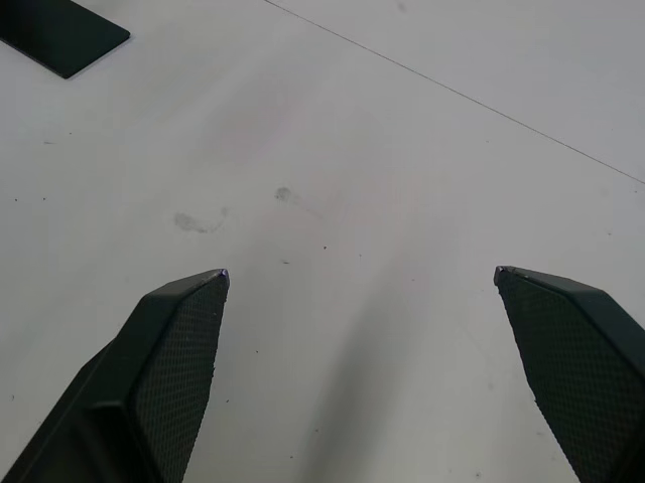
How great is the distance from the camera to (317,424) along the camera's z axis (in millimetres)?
161

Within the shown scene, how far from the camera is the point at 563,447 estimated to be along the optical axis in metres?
0.075

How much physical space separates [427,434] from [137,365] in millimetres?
141

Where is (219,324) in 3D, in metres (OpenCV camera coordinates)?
(-0.025, 0.021, 0.096)

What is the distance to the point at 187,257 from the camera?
18.9 cm

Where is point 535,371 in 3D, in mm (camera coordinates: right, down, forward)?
(46, 29, 84)

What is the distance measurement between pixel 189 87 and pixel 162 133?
43 millimetres

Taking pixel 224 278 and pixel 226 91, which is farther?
pixel 226 91

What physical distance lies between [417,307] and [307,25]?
23.4 cm

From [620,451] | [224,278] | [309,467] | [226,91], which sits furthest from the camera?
[226,91]

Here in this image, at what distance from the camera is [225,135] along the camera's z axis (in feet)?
0.765

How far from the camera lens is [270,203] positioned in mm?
213

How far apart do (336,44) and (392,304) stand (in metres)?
0.208

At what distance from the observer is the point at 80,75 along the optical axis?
239 millimetres

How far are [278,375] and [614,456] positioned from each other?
0.413 feet

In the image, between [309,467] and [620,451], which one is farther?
[309,467]

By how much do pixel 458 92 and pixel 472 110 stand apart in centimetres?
2.0

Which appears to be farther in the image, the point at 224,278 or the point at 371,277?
the point at 371,277

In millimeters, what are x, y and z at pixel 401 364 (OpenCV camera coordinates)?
(36, 58, 179)

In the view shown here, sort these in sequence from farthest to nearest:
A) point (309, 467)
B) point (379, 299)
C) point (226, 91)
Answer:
point (226, 91) > point (379, 299) > point (309, 467)

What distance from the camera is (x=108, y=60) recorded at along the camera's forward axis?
9.82 inches

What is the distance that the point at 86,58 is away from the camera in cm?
24.3

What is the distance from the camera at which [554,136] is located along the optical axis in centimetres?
28.4
